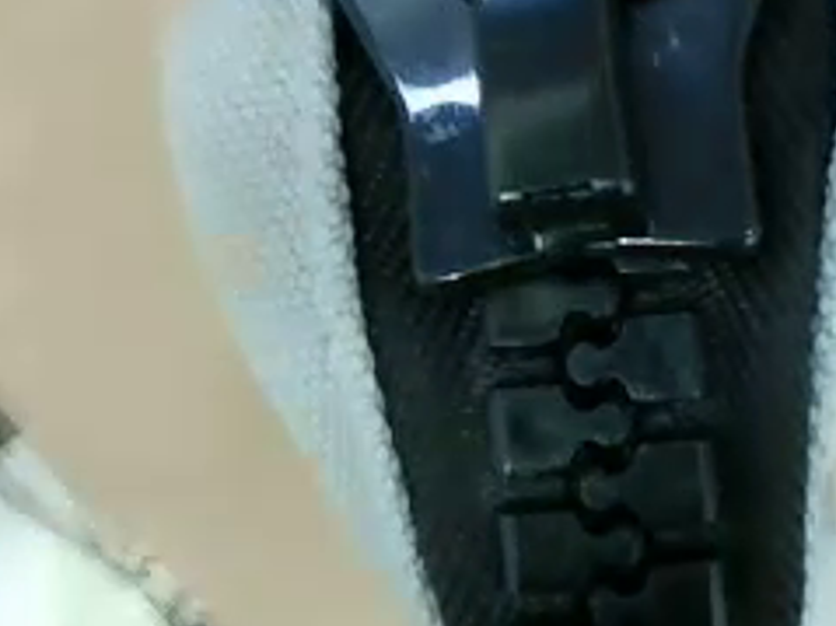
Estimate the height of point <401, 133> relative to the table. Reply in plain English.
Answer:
Point <401, 133> is 24.5 centimeters above the table.
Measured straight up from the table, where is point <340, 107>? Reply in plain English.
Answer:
Measured up from the table, point <340, 107> is at 24.2 centimeters.
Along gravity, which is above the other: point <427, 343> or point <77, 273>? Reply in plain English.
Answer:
Of point <427, 343> and point <77, 273>, point <427, 343> is higher.
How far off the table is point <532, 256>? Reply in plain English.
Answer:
Measured up from the table, point <532, 256> is at 25.2 centimeters.
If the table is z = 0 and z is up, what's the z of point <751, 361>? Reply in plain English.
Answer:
Relative to the table, the height of point <751, 361> is 25.1 centimeters.
